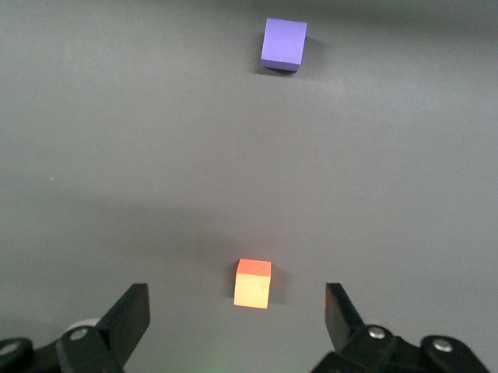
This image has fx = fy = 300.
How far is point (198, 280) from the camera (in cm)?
59.5
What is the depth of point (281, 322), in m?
0.599
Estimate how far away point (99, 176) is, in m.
0.569
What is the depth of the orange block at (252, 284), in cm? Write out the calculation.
Actual size: about 8.0 cm
Endpoints: (250, 306), (255, 260)
Apparent size = sqrt((255 - 250)^2 + (306 - 260)^2) = 46 px
Depth = focal length * actual size / apparent size = 300 * 8.0 / 46 = 52.2 cm
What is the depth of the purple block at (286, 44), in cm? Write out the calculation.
Actual size: about 5.8 cm
Endpoints: (264, 41), (302, 47)
Apparent size = sqrt((302 - 264)^2 + (47 - 41)^2) = 38 px
Depth = focal length * actual size / apparent size = 300 * 5.8 / 38 = 45.8 cm
